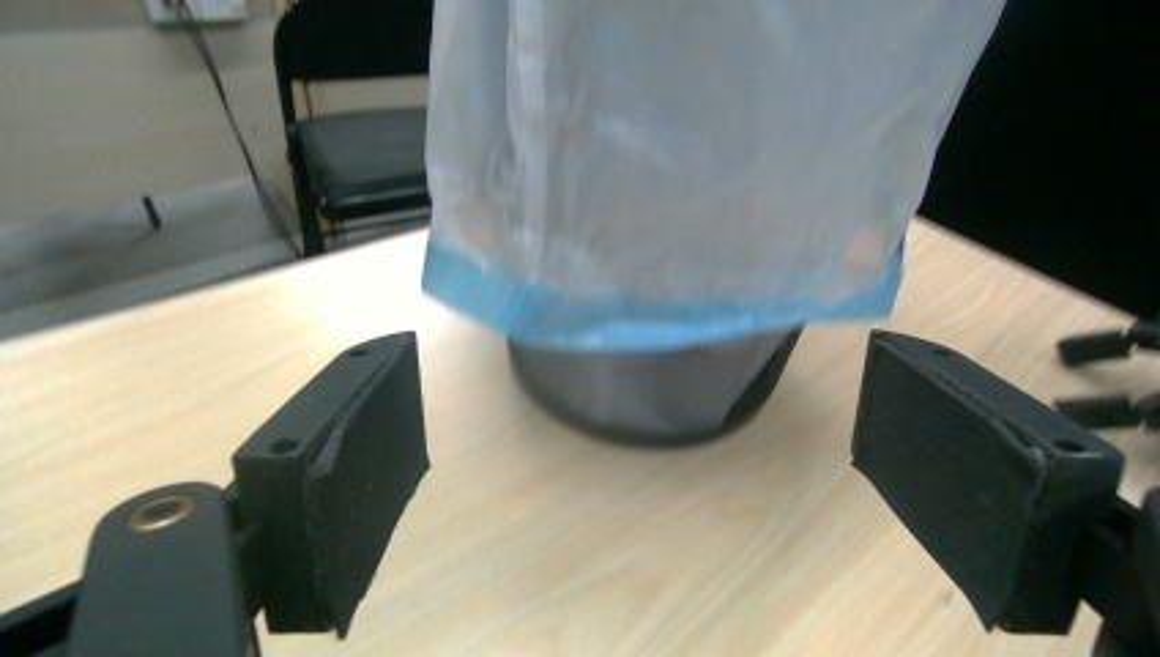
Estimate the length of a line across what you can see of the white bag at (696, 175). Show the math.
Real span ≈ 20.3 cm
Opposite edges: (430, 175), (926, 175)
Apparent span = 926 - 430 = 496 px
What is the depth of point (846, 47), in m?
0.193
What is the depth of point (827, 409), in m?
0.398
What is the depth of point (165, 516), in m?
0.062
